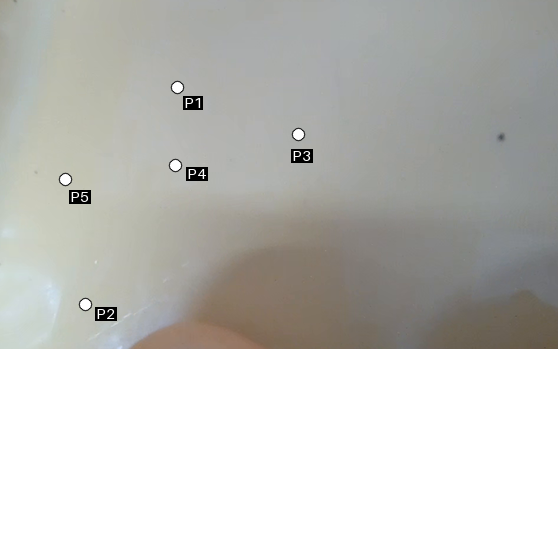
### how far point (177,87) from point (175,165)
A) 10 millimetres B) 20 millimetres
B)

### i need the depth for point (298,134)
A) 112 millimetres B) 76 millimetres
A)

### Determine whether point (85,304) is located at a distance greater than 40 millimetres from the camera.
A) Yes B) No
A)

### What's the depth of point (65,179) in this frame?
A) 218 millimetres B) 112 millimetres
B)

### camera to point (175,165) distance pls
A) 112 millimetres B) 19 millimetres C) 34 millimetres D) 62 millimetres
A)

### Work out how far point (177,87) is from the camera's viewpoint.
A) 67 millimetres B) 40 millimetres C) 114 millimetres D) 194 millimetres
C)

